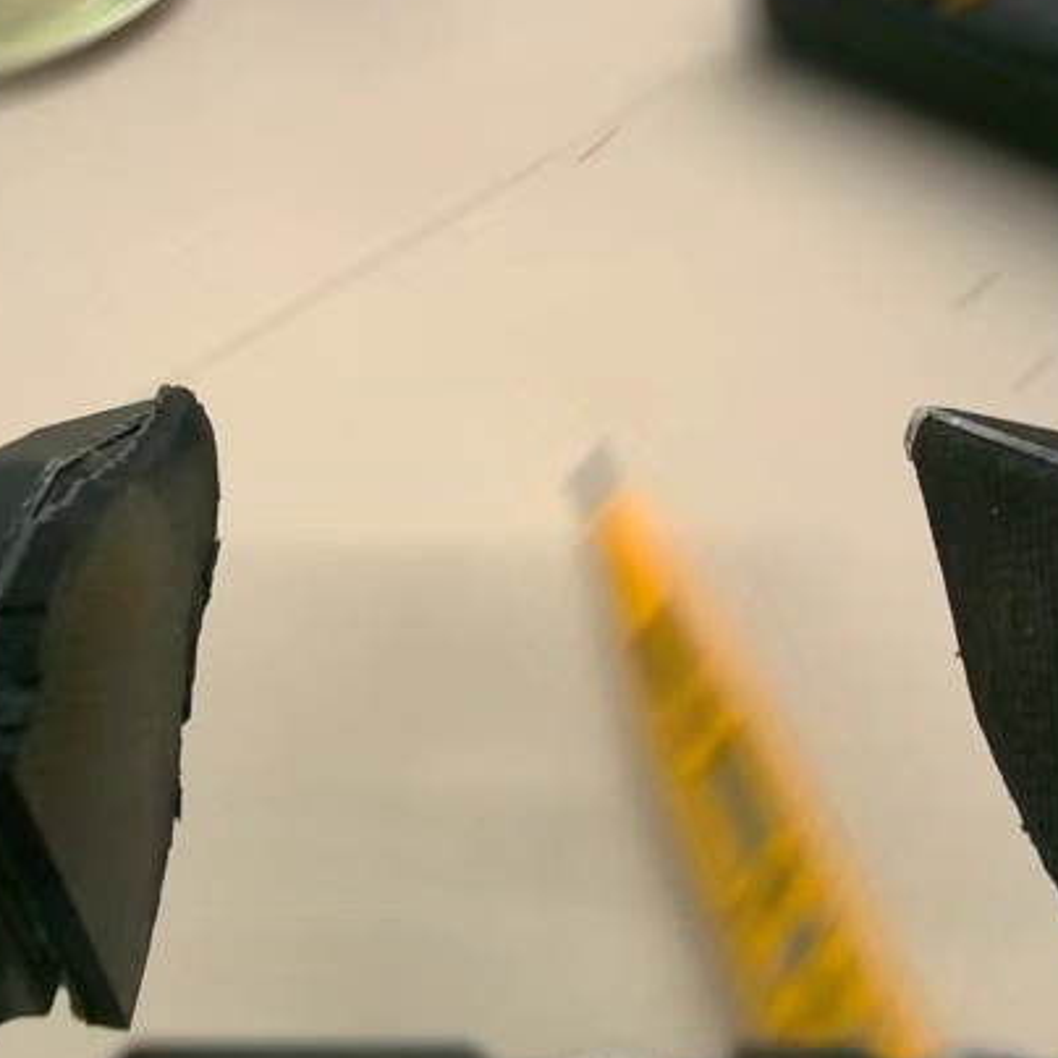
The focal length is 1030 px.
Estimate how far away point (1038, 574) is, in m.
0.077
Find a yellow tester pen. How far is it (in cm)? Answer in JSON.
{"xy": [810, 962], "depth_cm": 13.6}
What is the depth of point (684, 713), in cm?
17.3
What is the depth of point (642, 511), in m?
0.211
